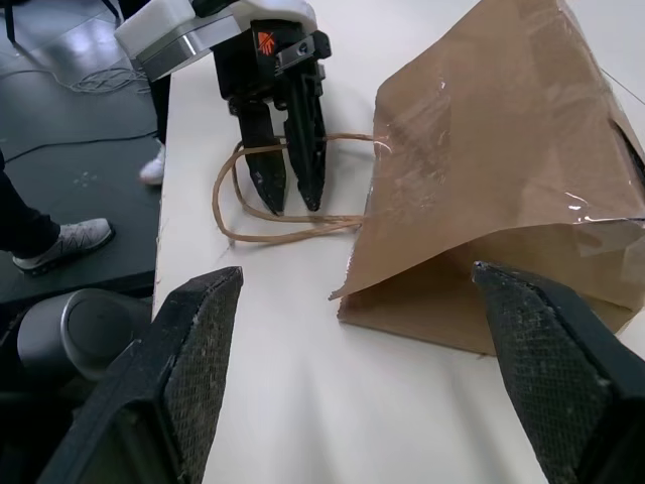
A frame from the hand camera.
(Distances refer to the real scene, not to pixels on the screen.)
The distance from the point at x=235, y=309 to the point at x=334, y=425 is 10.5 cm.
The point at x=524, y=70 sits 16.6 cm from the camera.
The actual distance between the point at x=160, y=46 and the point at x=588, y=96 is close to 18.0 cm.
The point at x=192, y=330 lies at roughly 6.9 cm from the camera.
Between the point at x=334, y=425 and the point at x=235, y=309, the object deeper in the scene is the point at x=334, y=425.
